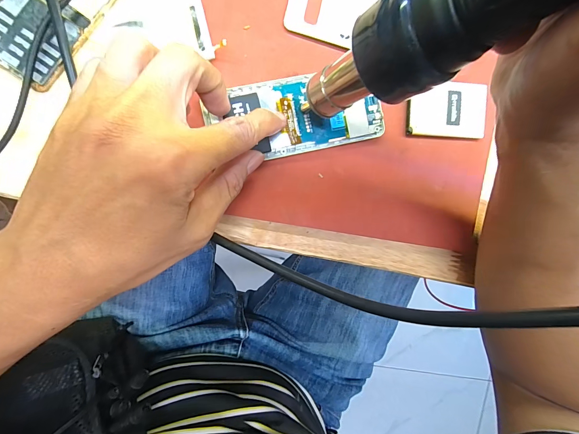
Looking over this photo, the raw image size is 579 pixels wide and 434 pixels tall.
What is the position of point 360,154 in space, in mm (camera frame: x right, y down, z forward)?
(52, -46, 206)

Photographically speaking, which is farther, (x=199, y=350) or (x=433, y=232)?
(x=199, y=350)

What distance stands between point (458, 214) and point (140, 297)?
0.328 m

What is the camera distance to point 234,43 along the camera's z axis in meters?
0.189

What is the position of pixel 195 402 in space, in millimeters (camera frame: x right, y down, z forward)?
(-88, 174, 274)

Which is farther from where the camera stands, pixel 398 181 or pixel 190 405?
pixel 190 405

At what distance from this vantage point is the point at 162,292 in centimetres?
34.2

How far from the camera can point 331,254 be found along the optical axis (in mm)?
219

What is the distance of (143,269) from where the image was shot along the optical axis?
0.134 metres

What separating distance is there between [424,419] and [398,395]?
0.116m

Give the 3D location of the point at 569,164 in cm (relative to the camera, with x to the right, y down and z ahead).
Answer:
(11.7, -2.2, 11.9)

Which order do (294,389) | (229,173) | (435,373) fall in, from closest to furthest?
1. (229,173)
2. (294,389)
3. (435,373)

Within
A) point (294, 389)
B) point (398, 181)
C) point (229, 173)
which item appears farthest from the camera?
point (294, 389)

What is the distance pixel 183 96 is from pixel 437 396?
1.333 m

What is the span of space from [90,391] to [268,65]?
29.2cm

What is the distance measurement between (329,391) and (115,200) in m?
0.365

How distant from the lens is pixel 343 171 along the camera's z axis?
206mm

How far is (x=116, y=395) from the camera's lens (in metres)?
0.230

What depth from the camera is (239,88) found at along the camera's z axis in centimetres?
18.7

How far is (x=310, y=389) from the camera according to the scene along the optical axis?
366 millimetres

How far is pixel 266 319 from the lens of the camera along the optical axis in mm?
403

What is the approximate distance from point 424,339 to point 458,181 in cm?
103.3

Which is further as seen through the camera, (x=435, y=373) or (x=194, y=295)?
(x=435, y=373)
